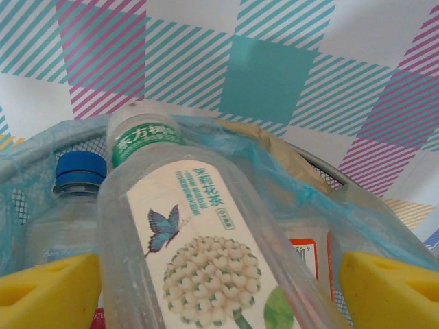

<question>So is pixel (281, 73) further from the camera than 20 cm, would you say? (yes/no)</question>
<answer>yes</answer>
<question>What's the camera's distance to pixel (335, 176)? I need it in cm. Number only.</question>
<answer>21.0</answer>
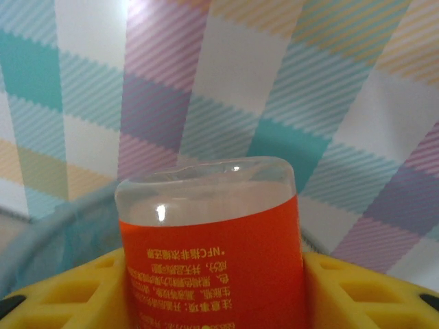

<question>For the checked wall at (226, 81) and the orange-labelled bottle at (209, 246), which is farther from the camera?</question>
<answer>checked wall</answer>
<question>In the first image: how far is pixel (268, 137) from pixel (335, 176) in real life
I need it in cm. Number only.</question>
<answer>6.1</answer>
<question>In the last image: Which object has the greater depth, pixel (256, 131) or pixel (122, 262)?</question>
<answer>pixel (256, 131)</answer>
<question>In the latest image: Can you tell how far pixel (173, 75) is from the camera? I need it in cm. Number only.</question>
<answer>31.6</answer>
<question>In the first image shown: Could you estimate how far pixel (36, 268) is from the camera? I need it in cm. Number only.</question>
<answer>7.8</answer>
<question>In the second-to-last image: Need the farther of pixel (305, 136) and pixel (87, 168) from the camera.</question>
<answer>pixel (305, 136)</answer>
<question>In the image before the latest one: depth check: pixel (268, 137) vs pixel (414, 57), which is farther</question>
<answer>pixel (414, 57)</answer>
